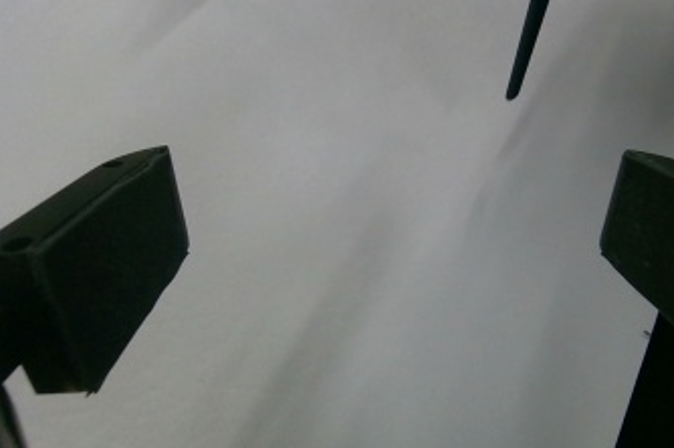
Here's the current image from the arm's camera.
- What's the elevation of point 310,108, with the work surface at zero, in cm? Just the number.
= 0.0
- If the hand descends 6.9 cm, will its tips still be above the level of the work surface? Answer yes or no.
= yes
